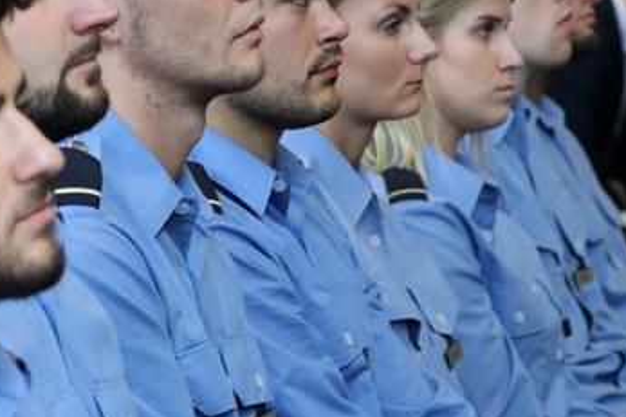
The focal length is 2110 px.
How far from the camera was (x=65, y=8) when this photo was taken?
2.53 metres

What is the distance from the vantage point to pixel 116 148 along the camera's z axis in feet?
8.90

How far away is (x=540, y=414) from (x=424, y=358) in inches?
18.8

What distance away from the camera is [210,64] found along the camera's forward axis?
9.40 ft

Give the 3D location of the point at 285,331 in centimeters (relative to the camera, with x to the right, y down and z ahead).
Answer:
(-4, 17, 293)

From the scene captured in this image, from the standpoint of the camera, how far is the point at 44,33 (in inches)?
99.0

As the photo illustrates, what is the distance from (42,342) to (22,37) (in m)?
0.42

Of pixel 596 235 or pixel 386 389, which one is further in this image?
pixel 596 235

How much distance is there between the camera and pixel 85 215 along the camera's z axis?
8.32ft

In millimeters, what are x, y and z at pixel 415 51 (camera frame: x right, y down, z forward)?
(176, -268, 3611)

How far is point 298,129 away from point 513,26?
1466mm

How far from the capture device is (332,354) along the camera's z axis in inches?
122

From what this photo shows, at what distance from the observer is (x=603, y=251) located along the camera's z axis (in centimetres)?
468

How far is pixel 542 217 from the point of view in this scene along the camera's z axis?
4.38 metres

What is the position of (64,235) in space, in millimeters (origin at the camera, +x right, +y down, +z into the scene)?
(-297, 32, 2517)

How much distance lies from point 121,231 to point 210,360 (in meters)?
0.20

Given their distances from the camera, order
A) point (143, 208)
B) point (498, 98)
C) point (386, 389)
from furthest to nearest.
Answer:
point (498, 98) > point (386, 389) > point (143, 208)

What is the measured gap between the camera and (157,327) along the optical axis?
8.29ft

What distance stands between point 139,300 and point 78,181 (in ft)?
0.55

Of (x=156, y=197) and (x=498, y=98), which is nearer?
(x=156, y=197)

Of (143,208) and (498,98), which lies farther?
(498,98)

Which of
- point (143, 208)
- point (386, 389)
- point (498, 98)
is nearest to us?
point (143, 208)

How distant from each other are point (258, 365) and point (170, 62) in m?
0.43
